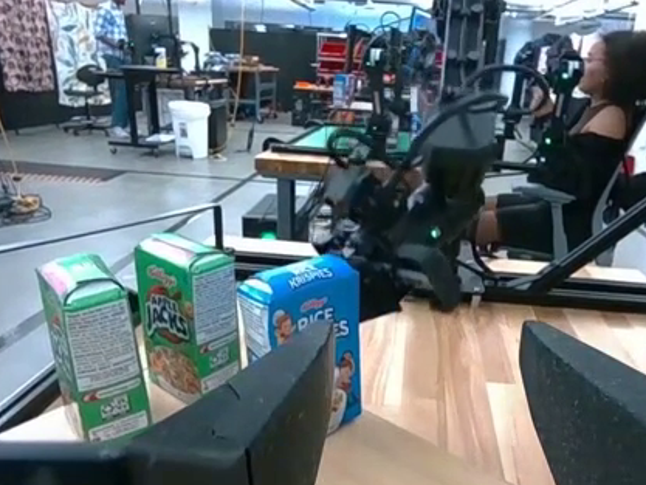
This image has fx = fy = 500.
(1) Which side would I find the blue cereal box located at (x=301, y=293) on relative to my fingers, left or right?
Solution: Left
(2) Is it a move to the right to line the TCP up with the green cereal box located at (x=84, y=298)?
Solution: No
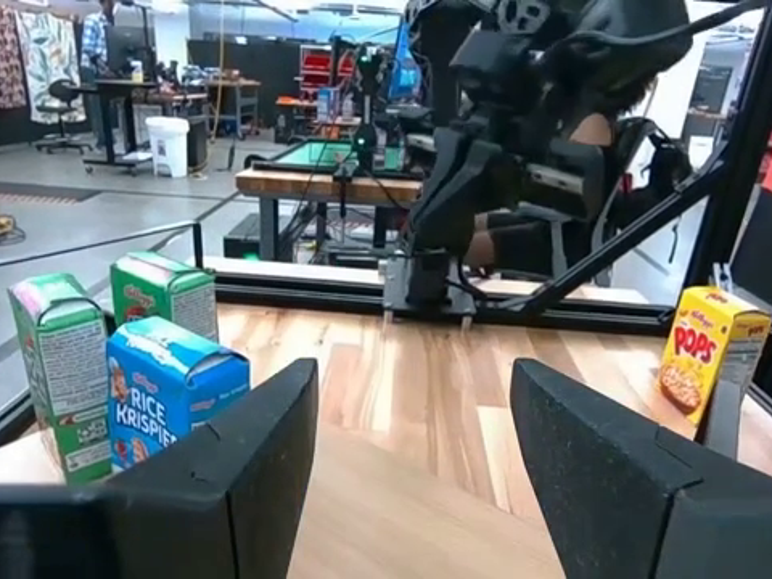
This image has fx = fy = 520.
(3) Which side would I find the blue cereal box located at (x=180, y=377) on relative to my fingers, left or right?
Solution: Left
(4) Is it a move to the right to line the TCP up with the green cereal box located at (x=163, y=288)?
Solution: No
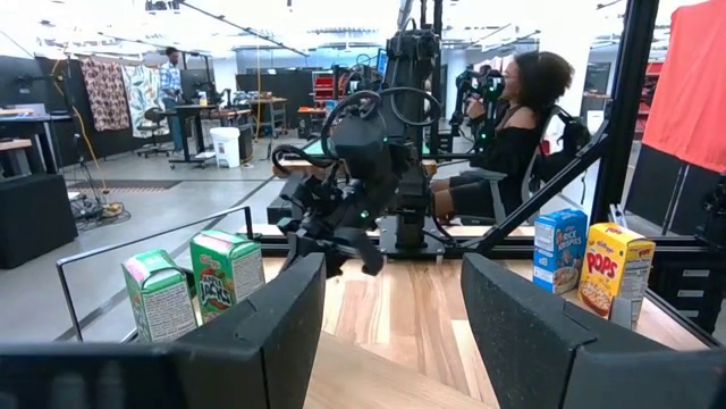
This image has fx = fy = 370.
(5) Which side would I find the green cereal box located at (x=225, y=255) on relative to my fingers, left or right?
Solution: Left
